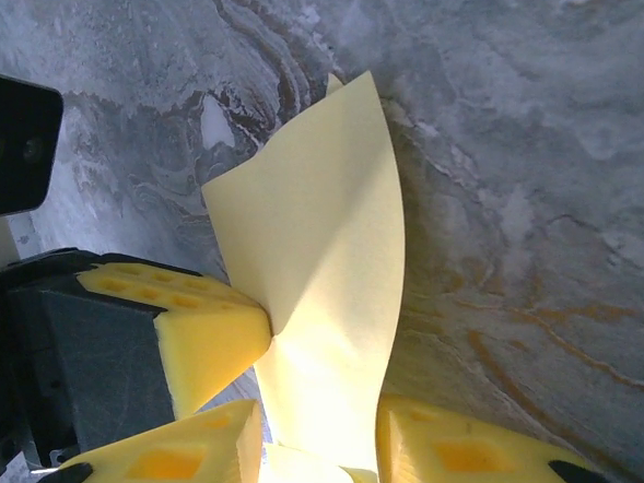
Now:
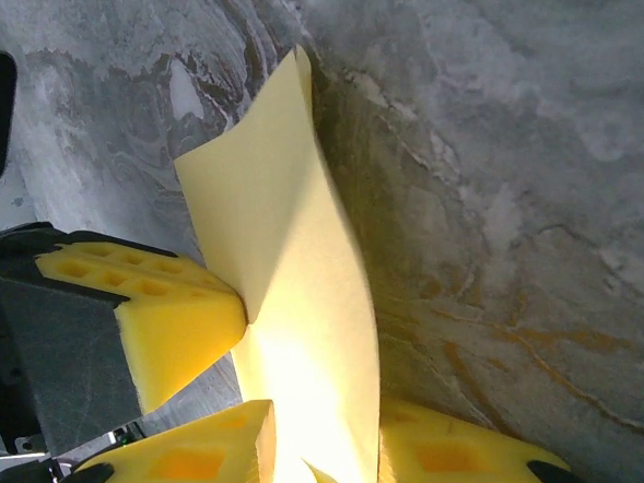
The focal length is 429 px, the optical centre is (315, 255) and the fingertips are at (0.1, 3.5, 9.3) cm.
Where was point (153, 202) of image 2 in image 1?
[176, 228]
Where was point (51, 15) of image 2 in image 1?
[80, 62]
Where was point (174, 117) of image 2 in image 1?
[203, 147]
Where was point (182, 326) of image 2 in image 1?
[214, 335]
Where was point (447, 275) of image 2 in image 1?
[469, 269]
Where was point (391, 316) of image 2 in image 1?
[417, 312]
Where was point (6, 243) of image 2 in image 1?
[46, 263]
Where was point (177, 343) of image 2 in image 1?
[210, 353]
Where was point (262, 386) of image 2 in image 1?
[287, 397]
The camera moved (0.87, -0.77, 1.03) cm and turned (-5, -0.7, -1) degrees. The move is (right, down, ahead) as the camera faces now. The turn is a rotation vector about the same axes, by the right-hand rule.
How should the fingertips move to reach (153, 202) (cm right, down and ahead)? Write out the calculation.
Same point in image 1: (176, 228)
Lens distortion: small
Corrected for the turn = (176, 228) rotated by (5, 0.7, 1) degrees = (181, 188)
Parallax in x = 181 − 153 = 28 px
Pixels from centre = 181 − 315 = -134 px
Depth = (focal length × move right − pixels from centre × move ahead) / parallax = (429 × 0.87 − (-134) × 1.03) / 28 = (373.23 − (-138.02)) / 28 = 511.25 / 28 = 18.3 cm
Right of the camera = (x − centre x) × depth / focal length = (153 − 315) × 18.3 / 429 = -6.9 cm
Down from the camera = (y − centre y) × depth / focal length = (202 − 255) × 18.3 / 429 = -2.3 cm
Offset = (right, down, depth) − fingertips = (-6.9, -2.3, 18.3) − (0.1, 3.5, 9.3) = (-7.0, -5.8, 9.0) cm
Would closing now pinch that exact spot? no
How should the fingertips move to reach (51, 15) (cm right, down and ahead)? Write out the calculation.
Same point in image 1: (80, 62)
Lens distortion: small
Corrected for the turn = (80, 62) rotated by (5, 0.7, 1) degrees = (80, 12)
Parallax in x = 80 − 51 = 29 px
Pixels from centre = 80 − 315 = -235 px
Depth = (focal length × move right − pixels from centre × move ahead) / parallax = (429 × 0.87 − (-235) × 1.03) / 29 = (373.23 − (-242.05)) / 29 = 615.28 / 29 = 21.2 cm
Right of the camera ≈ -13.2 cm
Down from the camera ≈ -12.0 cm
Offset = (right, down, depth) − fingertips = (-13.2, -12.0, 21.2) − (0.1, 3.5, 9.3) = (-13.3, -15.5, 11.9) cm
Would closing now pinch that exact spot? no
